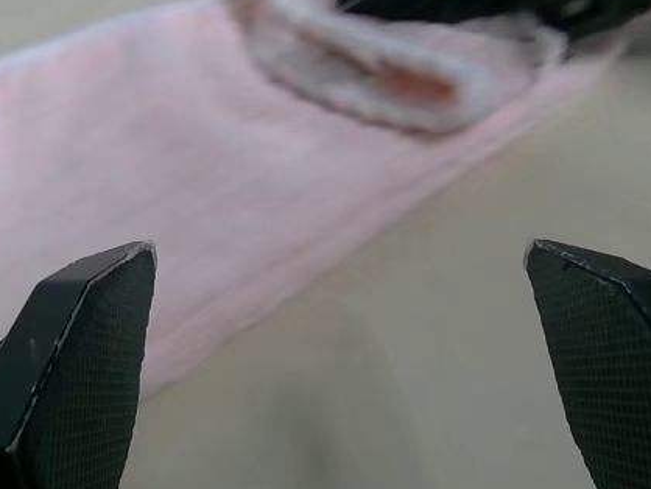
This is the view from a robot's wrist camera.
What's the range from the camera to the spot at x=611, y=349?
Its depth is about 8.1 centimeters.
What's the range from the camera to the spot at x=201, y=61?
Its depth is about 20.3 centimeters.
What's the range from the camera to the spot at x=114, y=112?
Its depth is about 18.4 centimeters.
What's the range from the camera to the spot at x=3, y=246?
Its depth is about 15.1 centimeters.
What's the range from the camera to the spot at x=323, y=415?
Its depth is about 13.3 centimeters.
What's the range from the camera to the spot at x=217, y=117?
Its depth is about 18.8 centimeters.
